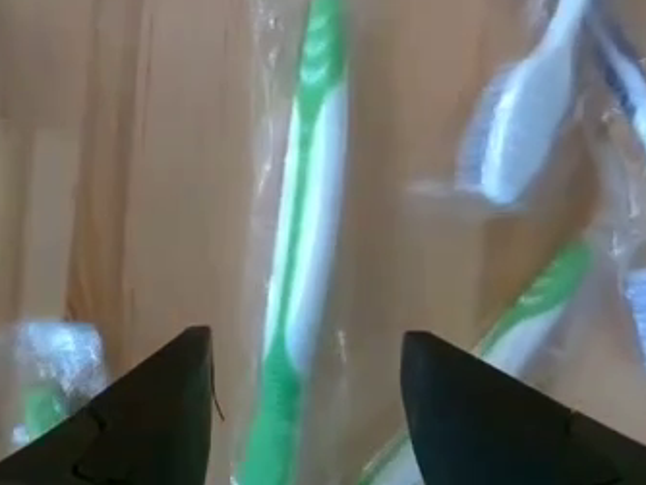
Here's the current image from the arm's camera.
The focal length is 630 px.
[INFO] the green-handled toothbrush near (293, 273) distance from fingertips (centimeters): 2.6
